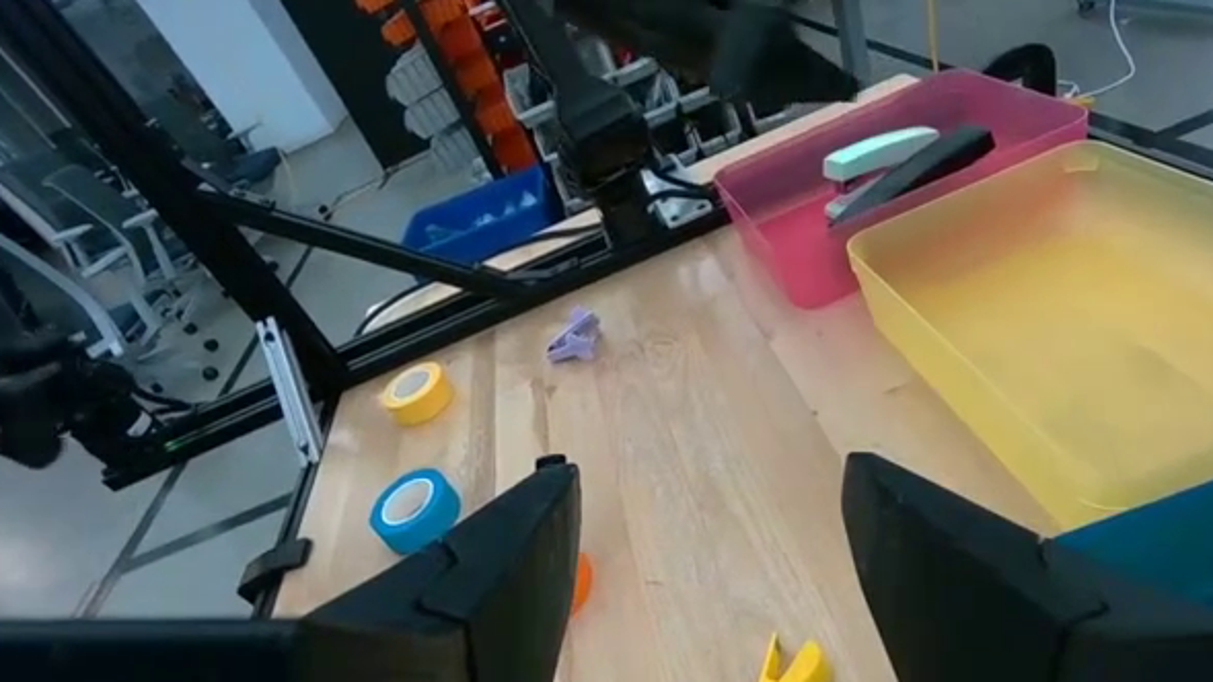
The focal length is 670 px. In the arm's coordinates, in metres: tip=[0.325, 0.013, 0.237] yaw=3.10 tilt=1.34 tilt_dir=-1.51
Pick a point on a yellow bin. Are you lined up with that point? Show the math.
Yellow bin: at (1098, 346)
Where the gripper would land, going straight down: below the image
Offset right in the image ≈ 0.188 m
Offset up in the image ≈ 0.258 m
Image right, in the arm's axes = (cos(yaw), sin(yaw)) = (cos(3.10), sin(3.10)) = (-0.999, 0.042)
Image up, in the arm's axes = (-sin(yaw), cos(yaw)) = (-0.042, -0.999)
Move = offset right × image right + offset up × image up = 0.188 × (-0.999, 0.042) + 0.258 × (-0.042, -0.999) = (-0.199, -0.250) m
Target = tip + move = (0.325, 0.013) + (-0.199, -0.250) = (0.126, -0.237) m
Length of the move = √((-0.199)² + (-0.250)²) = 0.320 m
Lined up (within 0.02 m)? 0.320 ≥ 0.02, so no
